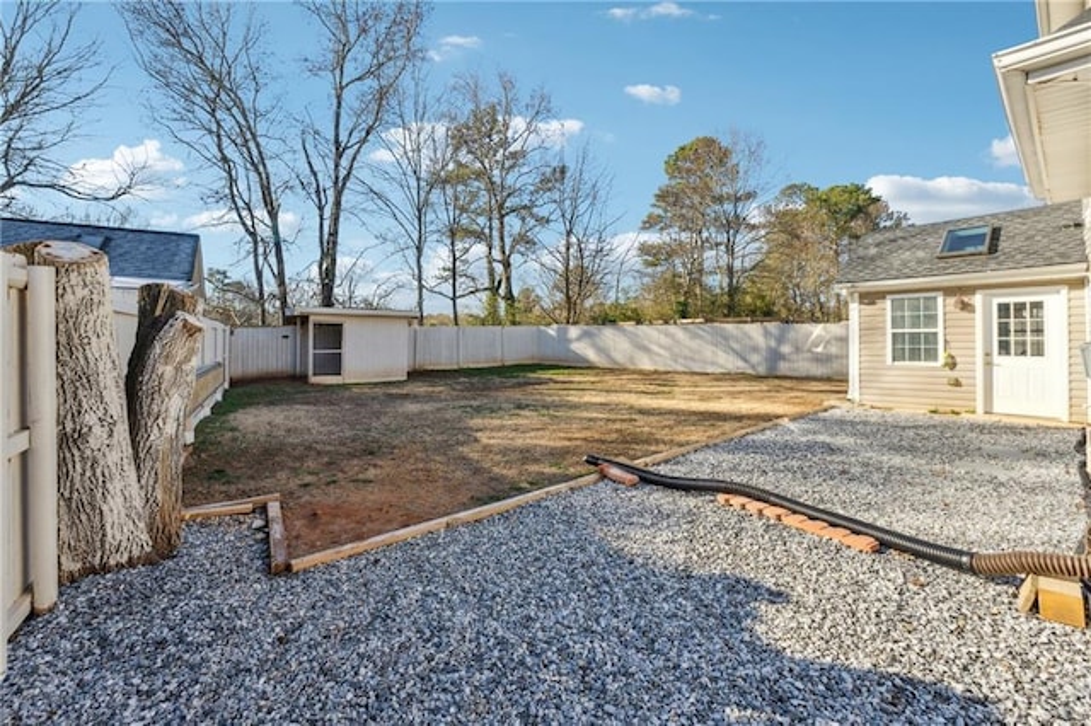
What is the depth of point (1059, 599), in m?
2.047
